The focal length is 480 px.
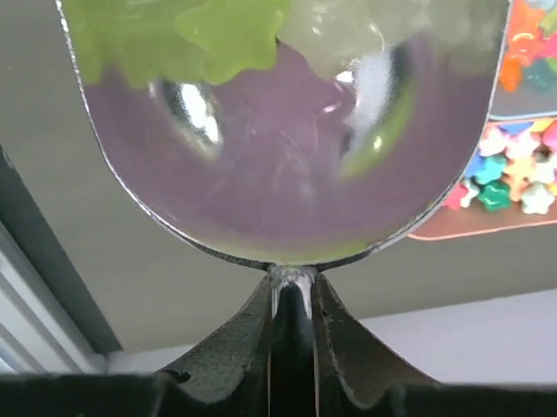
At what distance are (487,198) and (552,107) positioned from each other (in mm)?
86

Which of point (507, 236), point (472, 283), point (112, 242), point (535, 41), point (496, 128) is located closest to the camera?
point (535, 41)

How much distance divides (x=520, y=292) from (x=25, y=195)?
1.547 feet

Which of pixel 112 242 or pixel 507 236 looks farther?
pixel 507 236

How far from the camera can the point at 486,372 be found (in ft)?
1.648

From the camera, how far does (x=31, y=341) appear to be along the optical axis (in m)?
0.436

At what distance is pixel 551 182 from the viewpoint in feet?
1.077

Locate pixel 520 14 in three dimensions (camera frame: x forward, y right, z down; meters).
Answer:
(0.248, 0.129, -0.103)

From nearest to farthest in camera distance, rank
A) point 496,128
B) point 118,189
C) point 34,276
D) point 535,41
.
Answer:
point 535,41 < point 496,128 < point 118,189 < point 34,276

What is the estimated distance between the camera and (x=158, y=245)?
36.7 centimetres

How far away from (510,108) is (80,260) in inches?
12.27

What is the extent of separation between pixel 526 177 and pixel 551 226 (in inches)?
4.41

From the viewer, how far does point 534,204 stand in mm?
332

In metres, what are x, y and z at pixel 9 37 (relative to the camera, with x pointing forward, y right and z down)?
(0.239, -0.129, -0.082)

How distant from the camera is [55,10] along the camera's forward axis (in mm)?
233

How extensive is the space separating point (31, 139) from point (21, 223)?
0.091m

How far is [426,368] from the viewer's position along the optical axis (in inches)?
20.02

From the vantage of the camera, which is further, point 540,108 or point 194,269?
point 194,269

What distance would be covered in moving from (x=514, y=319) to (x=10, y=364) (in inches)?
20.93

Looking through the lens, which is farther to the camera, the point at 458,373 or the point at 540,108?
the point at 458,373

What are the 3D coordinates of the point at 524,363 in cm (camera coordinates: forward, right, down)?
(50.6, 27.0, 17.1)

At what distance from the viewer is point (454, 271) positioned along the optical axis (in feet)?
1.471

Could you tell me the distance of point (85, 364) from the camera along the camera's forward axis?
484mm
